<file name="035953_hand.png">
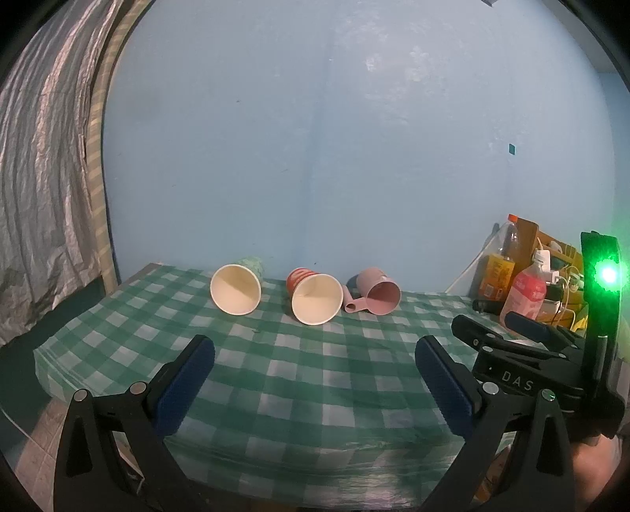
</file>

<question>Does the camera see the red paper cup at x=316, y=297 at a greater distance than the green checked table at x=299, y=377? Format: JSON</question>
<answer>{"value": true}</answer>
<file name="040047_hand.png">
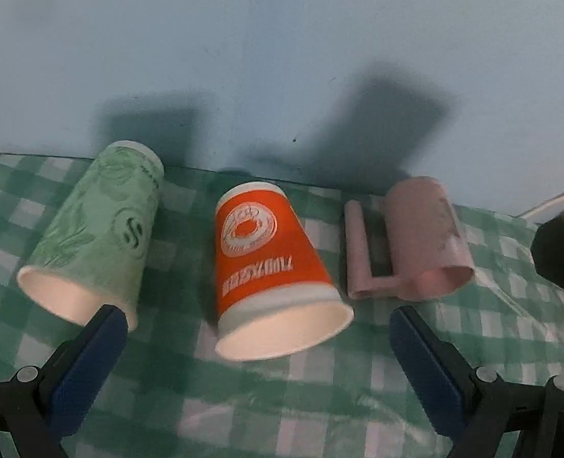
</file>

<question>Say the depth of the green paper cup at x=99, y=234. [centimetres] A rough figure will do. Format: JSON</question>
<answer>{"value_cm": 16}</answer>
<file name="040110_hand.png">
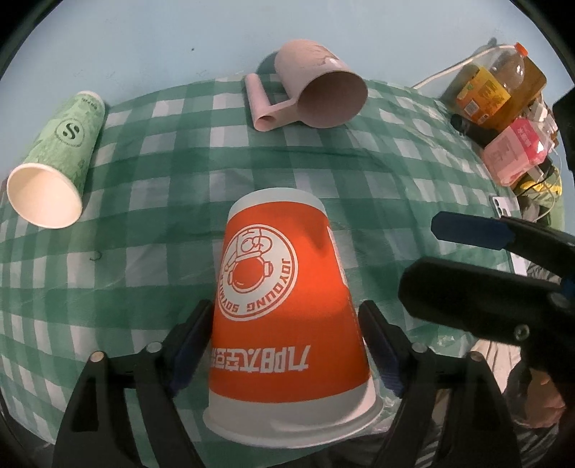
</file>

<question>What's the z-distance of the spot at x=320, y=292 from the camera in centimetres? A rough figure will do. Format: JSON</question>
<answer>{"value_cm": 8}</answer>
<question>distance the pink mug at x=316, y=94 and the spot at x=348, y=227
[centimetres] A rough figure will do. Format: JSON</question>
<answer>{"value_cm": 15}</answer>
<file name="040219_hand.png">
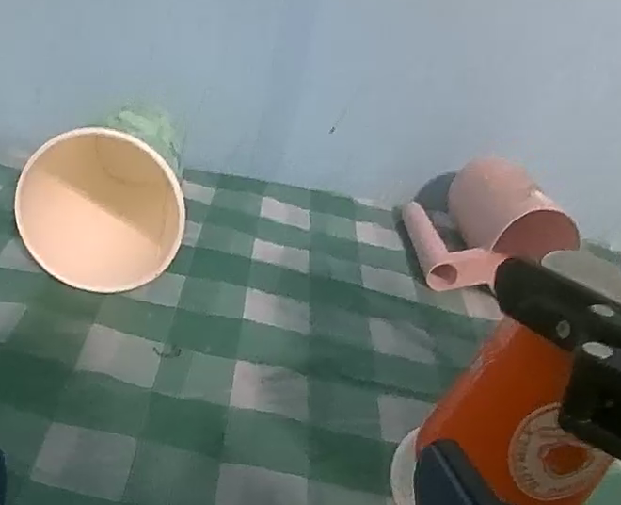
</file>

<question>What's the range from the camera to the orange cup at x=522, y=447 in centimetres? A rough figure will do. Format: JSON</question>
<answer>{"value_cm": 18}</answer>
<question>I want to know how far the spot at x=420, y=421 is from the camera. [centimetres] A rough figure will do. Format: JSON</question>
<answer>{"value_cm": 27}</answer>
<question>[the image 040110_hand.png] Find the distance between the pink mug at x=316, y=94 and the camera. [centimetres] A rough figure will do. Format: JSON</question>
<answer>{"value_cm": 20}</answer>
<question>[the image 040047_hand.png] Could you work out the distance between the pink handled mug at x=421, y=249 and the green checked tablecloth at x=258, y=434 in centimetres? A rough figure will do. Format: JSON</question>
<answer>{"value_cm": 18}</answer>
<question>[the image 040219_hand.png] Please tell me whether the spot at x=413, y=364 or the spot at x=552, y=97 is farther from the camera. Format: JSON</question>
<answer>{"value": "spot at x=552, y=97"}</answer>
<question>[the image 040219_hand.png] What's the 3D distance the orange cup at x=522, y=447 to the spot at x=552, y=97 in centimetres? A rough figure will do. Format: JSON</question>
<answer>{"value_cm": 35}</answer>
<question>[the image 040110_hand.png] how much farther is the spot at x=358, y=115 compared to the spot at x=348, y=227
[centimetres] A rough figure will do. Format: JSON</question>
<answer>{"value_cm": 5}</answer>
